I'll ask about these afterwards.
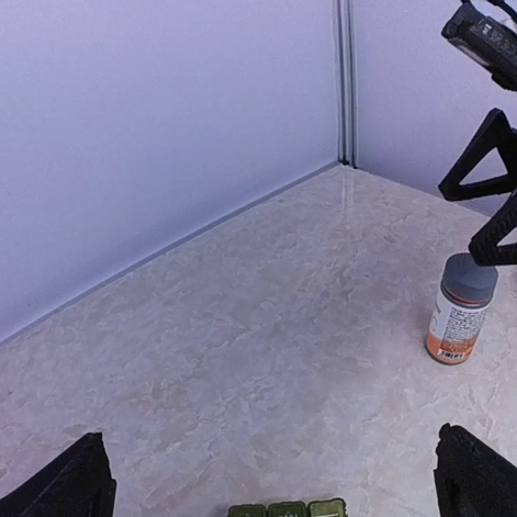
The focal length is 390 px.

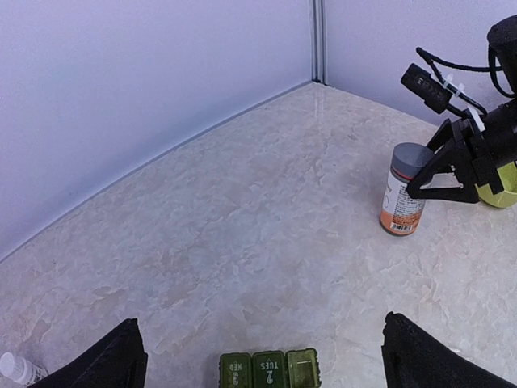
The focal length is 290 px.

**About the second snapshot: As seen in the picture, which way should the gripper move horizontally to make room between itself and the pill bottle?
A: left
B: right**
A: left

